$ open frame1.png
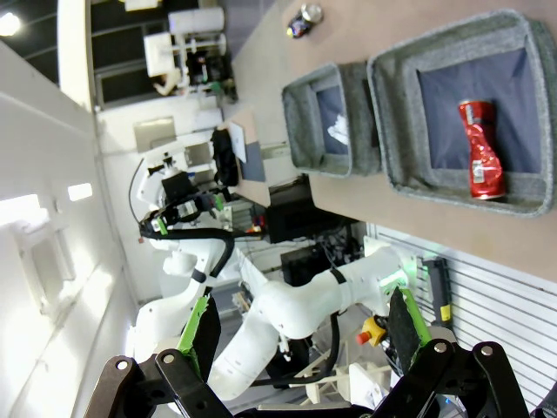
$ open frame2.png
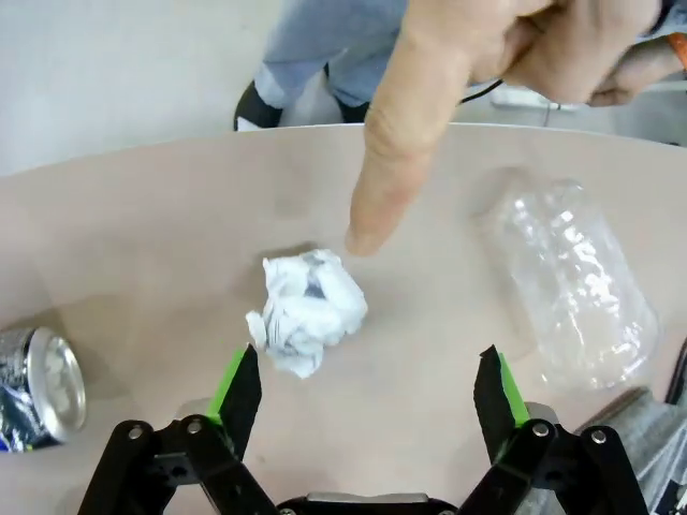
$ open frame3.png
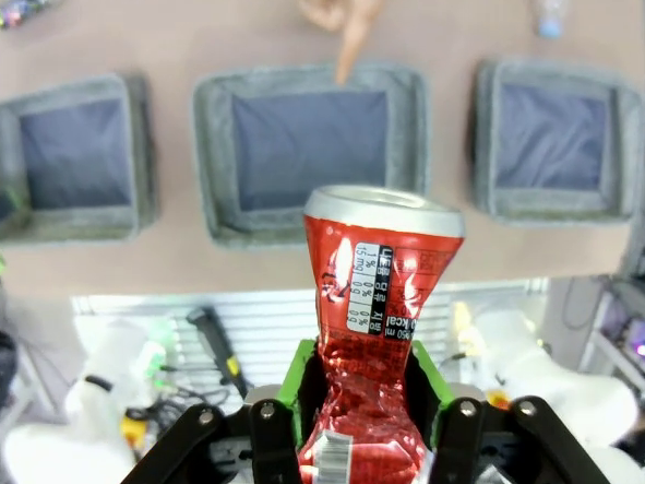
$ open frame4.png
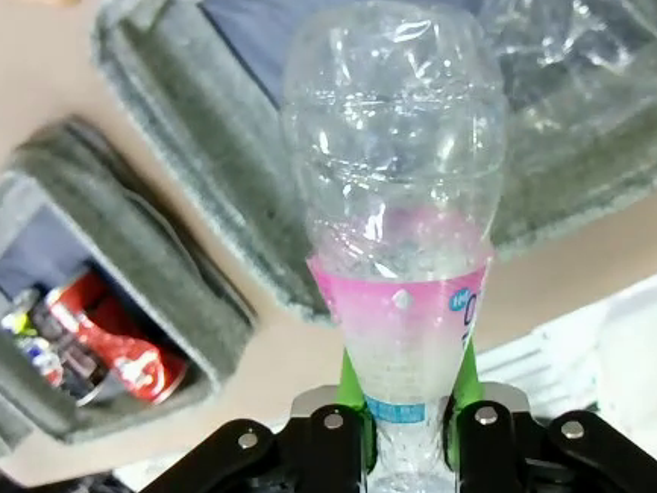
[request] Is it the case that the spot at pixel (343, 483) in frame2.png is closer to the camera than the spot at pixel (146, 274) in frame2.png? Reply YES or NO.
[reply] NO.
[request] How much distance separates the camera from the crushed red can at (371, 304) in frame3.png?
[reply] Estimated at 0.11 m.
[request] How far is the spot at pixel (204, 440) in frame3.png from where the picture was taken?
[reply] Estimated at 0.09 m.
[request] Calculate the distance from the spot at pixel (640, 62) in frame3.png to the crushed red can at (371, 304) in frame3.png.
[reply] roughly 0.75 m
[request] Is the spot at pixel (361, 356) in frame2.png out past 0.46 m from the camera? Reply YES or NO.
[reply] NO.
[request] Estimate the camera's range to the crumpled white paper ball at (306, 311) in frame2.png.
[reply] Roughly 0.15 m.
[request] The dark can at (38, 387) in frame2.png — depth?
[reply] Close to 0.11 m.
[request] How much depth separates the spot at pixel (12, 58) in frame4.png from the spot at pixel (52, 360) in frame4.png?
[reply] Estimated 0.12 m.
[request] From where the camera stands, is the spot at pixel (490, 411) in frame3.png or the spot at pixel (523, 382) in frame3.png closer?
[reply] The spot at pixel (490, 411) in frame3.png is in front.
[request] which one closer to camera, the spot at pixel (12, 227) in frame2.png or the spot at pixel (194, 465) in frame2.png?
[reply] It's the spot at pixel (194, 465) in frame2.png.
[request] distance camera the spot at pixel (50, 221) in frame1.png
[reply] That's 2.55 m.
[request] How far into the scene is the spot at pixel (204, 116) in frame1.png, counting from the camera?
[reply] I'd estimate 5.90 m.
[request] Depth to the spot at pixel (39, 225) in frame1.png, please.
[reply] 2.28 m, roughly.
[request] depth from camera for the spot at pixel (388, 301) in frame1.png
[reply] Close to 0.82 m.
